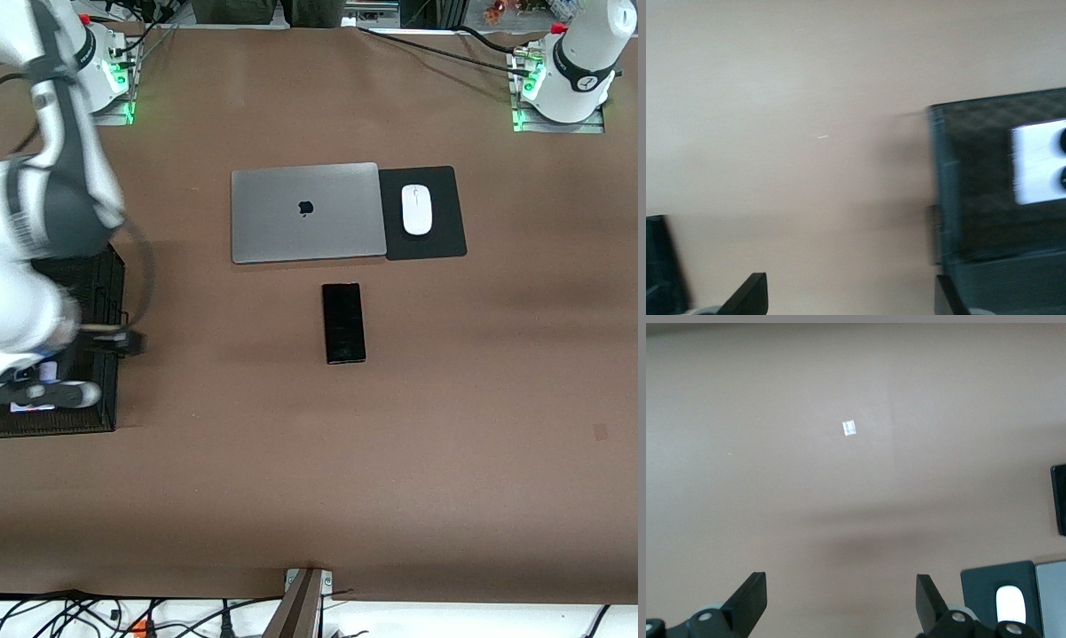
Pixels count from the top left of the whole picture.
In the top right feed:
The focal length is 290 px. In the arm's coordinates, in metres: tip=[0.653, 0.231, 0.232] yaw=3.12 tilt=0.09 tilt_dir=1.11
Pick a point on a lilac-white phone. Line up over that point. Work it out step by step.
Lilac-white phone: at (1055, 158)
Spot straight below the gripper: (869, 187)
Gap right in the picture ≈ 0.247 m
Gap up in the picture ≈ 0.038 m
Picture right, in the arm's axes = (cos(yaw), sin(yaw)) = (cos(3.12), sin(3.12)) = (-1.000, 0.022)
Picture up, in the arm's axes = (-sin(yaw), cos(yaw)) = (-0.022, -1.000)
Move = gap right × picture right + gap up × picture up = 0.247 × (-1.000, 0.022) + 0.038 × (-0.022, -1.000) = (-0.248, -0.033) m
New position = tip + move = (0.653, 0.231) + (-0.248, -0.033) = (0.405, 0.198) m
Distance to move = √((-0.248)² + (-0.033)²) = 0.250 m
Lined up to begin with (within 0.02 m)? 0.250 ≥ 0.02, so no
